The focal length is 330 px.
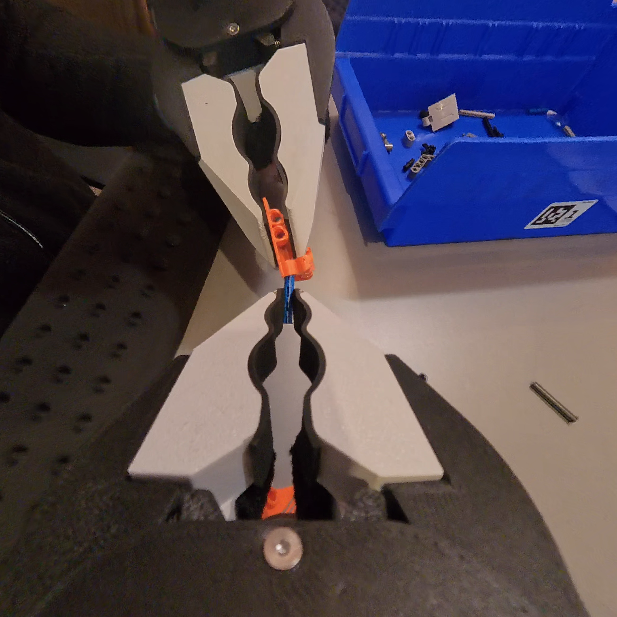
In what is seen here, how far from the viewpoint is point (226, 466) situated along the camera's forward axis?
6.4 cm

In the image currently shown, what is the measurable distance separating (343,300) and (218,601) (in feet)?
0.712

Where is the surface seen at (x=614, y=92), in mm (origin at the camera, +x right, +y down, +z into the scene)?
(303, -214, 361)

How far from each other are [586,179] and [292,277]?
0.227 metres

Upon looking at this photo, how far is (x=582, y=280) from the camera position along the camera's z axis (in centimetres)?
29.2

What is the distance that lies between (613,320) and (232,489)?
32.9 cm

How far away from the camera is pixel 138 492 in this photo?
0.185 ft

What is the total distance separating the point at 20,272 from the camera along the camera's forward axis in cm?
18.8

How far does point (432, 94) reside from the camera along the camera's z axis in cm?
37.4

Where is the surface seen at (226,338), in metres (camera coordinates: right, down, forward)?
(-0.026, 0.009, 0.099)

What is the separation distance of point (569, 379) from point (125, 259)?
1.052ft

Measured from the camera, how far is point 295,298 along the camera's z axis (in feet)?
0.425

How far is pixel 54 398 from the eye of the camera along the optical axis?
0.166 meters

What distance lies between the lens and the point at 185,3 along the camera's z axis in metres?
0.161

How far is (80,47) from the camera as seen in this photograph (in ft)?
0.886

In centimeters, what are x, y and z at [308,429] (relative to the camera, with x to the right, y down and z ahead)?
(-0.1, 2.8, 7.2)

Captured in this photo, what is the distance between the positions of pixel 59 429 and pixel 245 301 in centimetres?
13.3

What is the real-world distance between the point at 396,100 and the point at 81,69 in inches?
11.85
